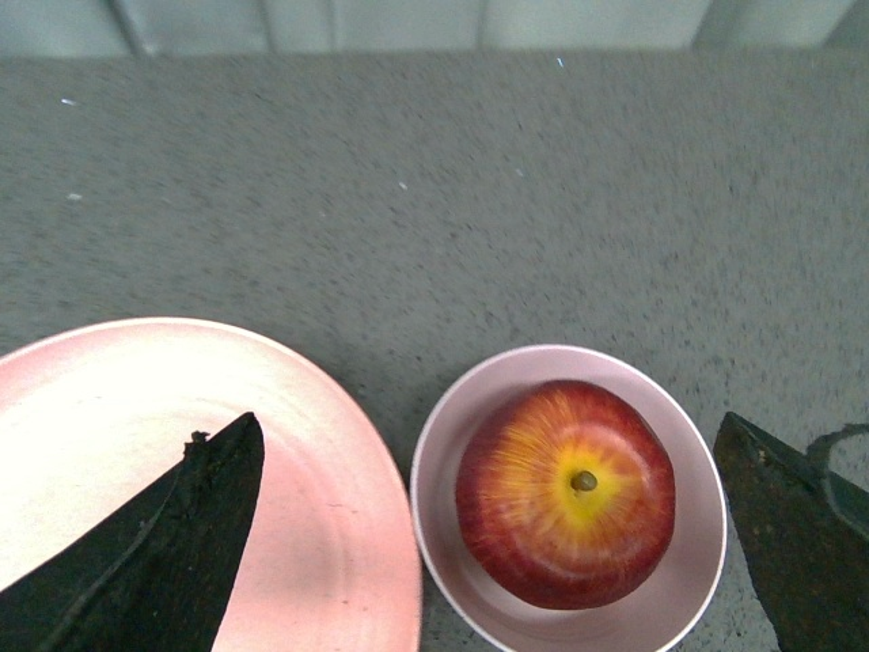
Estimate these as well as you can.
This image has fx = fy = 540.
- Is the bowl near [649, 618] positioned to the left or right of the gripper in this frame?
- Right, that's it.
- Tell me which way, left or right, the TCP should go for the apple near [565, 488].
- Right, as far as I can tell.
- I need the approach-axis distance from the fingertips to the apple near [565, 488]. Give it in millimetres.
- Around 51 millimetres to go.
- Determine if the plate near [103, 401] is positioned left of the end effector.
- Yes
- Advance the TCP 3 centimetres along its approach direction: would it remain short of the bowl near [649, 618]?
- Yes
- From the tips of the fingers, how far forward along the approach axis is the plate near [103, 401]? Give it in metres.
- About 0.115 metres, forward only.
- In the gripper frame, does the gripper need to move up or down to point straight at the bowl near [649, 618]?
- The gripper should go down.
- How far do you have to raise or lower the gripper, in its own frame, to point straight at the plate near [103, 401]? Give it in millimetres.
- Go 79 millimetres down.
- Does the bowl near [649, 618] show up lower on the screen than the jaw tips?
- Yes.
